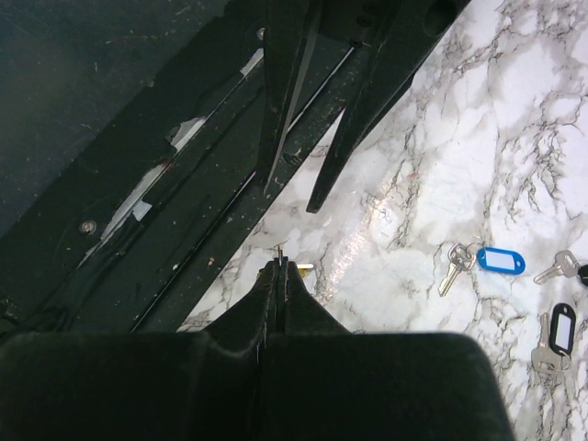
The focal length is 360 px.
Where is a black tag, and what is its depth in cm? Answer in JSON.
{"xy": [564, 316], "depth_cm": 33.0}
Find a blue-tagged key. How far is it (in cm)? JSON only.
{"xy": [494, 259], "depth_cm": 33.2}
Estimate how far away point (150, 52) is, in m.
0.329
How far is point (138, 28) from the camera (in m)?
0.333
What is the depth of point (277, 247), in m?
0.306
